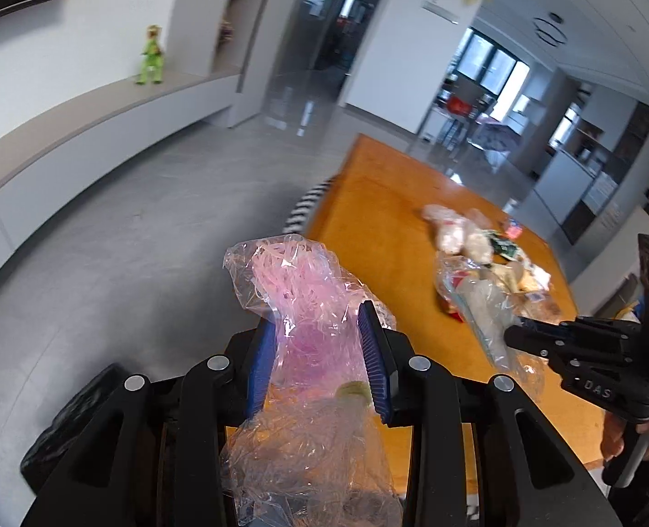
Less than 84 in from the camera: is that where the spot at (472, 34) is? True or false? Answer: false
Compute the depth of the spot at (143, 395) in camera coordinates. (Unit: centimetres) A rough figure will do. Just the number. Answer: 6
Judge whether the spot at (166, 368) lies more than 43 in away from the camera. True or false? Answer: false
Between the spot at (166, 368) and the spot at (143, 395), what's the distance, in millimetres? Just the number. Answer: 625
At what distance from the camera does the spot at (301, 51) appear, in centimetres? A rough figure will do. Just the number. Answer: 274
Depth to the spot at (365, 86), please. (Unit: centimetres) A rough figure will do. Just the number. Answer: 219
